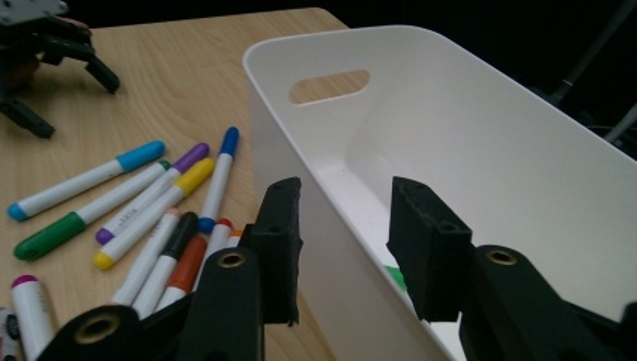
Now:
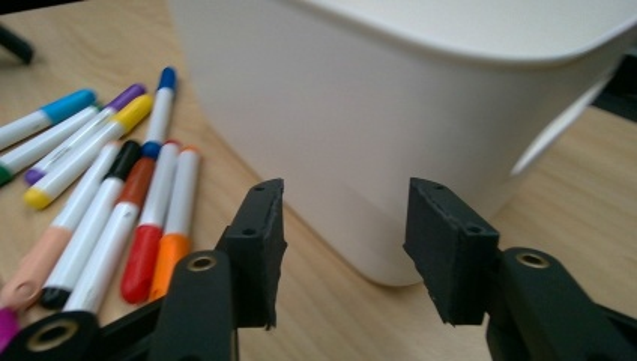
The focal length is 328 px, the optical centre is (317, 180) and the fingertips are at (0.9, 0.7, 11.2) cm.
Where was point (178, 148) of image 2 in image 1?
[229, 230]
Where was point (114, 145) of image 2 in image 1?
[175, 214]
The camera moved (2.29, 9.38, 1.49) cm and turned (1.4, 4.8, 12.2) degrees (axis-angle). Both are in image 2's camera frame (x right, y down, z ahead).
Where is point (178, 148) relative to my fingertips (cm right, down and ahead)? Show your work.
Match in image 1: (229, 230)
Lens distortion: small
Corrected for the turn = (229, 230) rotated by (-1.4, -4.8, -12.2) degrees = (212, 261)
Disparity in y = 261 - 148 = 113 px
Pixels from centre = 261 - 180 = 81 px
Depth = (focal length * move down - pixels from centre * move ahead) / disparity = (328 * 9.38 - 81 * 1.49) / 113 = (3076.64 - 120.69) / 113 = 2955.95 / 113 = 26.2 cm
Right of the camera = (x - centre x) * depth / focal length = (178 - 317) * 26.2 / 328 = -11.1 cm
Down from the camera = (y - centre y) * depth / focal length = (148 - 180) * 26.2 / 328 = -2.6 cm
From the fingertips = (right, down, depth) - fingertips = (-11.1, -2.6, 26.2) - (0.9, 0.7, 11.2) = (-12.0, -3.3, 15.0) cm
Between the fingers? no
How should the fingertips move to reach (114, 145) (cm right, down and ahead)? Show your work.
Match in image 1: (175, 214)
Lens distortion: small
Corrected for the turn = (175, 214) rotated by (-1.4, -4.8, -12.2) degrees = (153, 257)
Disparity in y = 257 - 145 = 112 px
Pixels from centre = 257 - 180 = 77 px
Depth = (focal length * move down - pixels from centre * move ahead) / disparity = (328 * 9.38 - 77 * 1.49) / 112 = (3076.64 - 114.73) / 112 = 2961.91 / 112 = 26.4 cm
Right of the camera: about -16.5 cm
Down from the camera: about -2.9 cm
From the fingertips = (right, down, depth) - fingertips = (-16.5, -2.9, 26.4) - (0.9, 0.7, 11.2) = (-17.4, -3.6, 15.2) cm
Between the fingers? no
